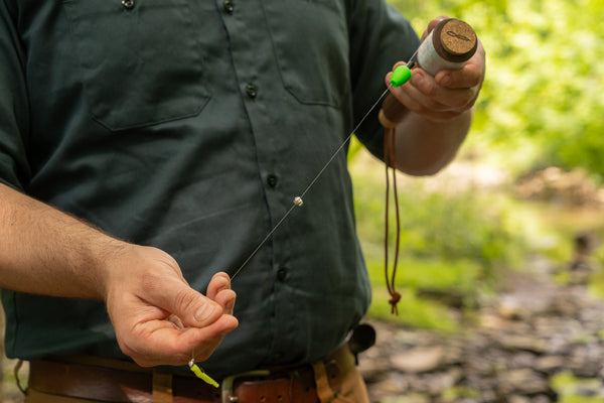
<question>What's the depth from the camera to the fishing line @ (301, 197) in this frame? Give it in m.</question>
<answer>0.843 meters</answer>
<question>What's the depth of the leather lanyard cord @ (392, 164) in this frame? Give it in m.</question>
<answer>0.912 meters</answer>
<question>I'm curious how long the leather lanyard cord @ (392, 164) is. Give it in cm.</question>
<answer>19.4 centimeters</answer>
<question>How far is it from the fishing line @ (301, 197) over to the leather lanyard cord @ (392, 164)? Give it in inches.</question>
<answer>4.7 inches</answer>
